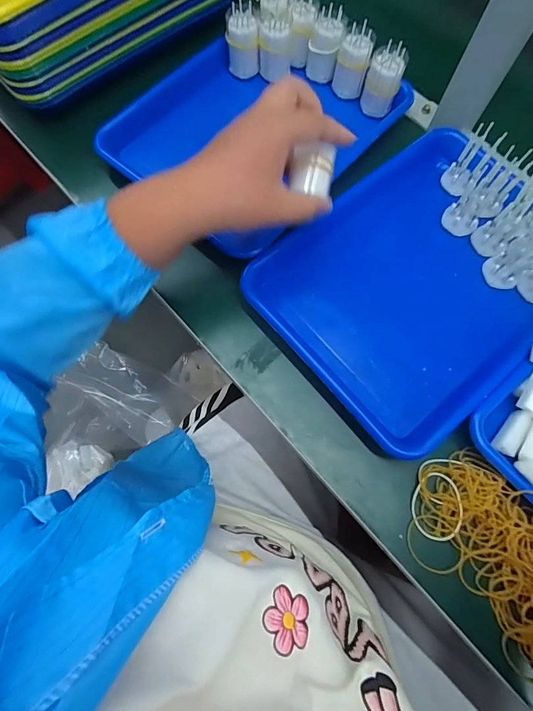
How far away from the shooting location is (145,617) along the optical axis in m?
0.173

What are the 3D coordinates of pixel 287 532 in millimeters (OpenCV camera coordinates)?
(24, 202, 421)

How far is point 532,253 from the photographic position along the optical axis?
38.2 centimetres

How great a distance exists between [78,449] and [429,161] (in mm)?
781

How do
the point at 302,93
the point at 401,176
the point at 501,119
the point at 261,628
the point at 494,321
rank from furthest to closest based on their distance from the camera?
the point at 501,119 → the point at 401,176 → the point at 494,321 → the point at 302,93 → the point at 261,628

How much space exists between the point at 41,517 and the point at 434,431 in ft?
1.015

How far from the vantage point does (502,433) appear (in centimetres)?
34.6

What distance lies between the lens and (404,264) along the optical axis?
1.391 ft

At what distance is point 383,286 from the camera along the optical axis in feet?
1.387

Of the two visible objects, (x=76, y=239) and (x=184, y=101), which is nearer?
(x=76, y=239)

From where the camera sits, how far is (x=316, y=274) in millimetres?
414

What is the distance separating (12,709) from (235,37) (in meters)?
0.592

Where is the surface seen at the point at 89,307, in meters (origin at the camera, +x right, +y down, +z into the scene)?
(-0.140, -0.038, 0.293)

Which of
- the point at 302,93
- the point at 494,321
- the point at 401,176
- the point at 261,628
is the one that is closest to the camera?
the point at 261,628

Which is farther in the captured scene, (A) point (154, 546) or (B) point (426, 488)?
(B) point (426, 488)

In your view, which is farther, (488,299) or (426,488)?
(488,299)

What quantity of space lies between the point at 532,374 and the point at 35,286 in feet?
1.419

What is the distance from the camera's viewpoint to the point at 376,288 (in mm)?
423

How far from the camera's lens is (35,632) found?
5.66 inches

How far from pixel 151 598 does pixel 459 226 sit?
44.6cm

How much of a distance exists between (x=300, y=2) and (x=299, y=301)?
360mm

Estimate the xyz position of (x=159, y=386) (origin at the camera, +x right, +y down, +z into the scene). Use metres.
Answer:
(-0.305, 0.087, 1.055)

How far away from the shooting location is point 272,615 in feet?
0.763
